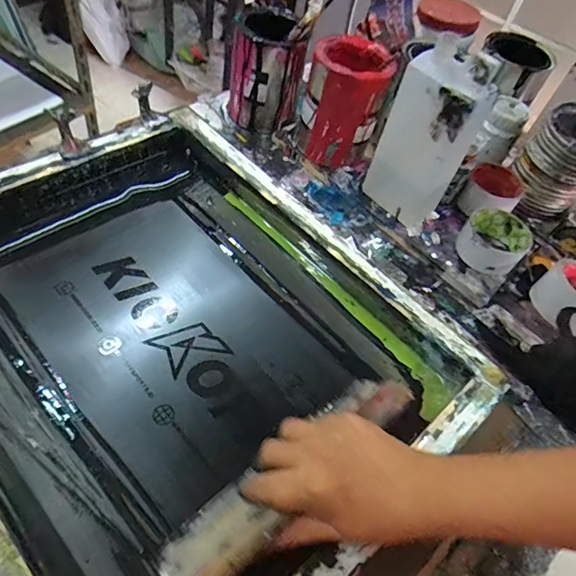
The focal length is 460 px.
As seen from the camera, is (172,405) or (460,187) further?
(460,187)

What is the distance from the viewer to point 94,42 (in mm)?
2147

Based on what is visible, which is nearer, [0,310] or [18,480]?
[18,480]

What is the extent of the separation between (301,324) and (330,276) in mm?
76

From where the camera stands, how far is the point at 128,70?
89.56 inches

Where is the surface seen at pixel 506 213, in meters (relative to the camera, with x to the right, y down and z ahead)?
(0.293, -0.099, 0.614)

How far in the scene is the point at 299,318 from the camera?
1.731ft

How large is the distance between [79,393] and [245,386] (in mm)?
161

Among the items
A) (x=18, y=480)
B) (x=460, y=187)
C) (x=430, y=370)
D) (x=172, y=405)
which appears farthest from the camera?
(x=460, y=187)

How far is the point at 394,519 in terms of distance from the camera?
0.324 meters

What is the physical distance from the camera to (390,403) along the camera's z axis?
0.403 metres

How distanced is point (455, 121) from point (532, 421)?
343mm

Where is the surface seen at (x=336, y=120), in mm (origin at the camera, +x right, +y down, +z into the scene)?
(66, -227, 623)

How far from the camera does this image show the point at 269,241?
59.1 cm

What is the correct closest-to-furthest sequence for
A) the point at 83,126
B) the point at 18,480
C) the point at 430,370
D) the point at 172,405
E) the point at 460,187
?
the point at 18,480, the point at 172,405, the point at 430,370, the point at 460,187, the point at 83,126

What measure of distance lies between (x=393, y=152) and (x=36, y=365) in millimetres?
480

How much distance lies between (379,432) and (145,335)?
26.3 centimetres

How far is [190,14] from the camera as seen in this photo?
1.894 metres

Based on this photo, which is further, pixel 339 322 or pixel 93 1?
pixel 93 1

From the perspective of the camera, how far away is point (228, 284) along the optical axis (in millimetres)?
540

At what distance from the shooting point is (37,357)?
45.3cm

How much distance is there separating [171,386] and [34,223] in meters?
0.271

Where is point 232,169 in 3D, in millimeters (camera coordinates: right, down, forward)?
(-73, -158, 612)
